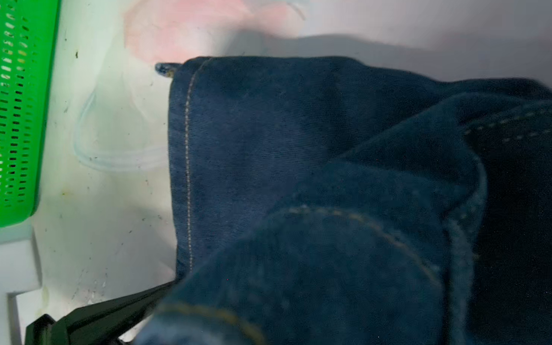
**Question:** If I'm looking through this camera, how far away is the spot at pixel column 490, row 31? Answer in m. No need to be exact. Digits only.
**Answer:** 0.15

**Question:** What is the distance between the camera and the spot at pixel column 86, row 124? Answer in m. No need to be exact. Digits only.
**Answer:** 0.27

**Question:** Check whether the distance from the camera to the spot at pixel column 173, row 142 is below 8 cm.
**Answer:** Nope.

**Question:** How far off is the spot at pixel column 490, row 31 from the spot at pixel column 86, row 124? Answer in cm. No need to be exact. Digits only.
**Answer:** 34

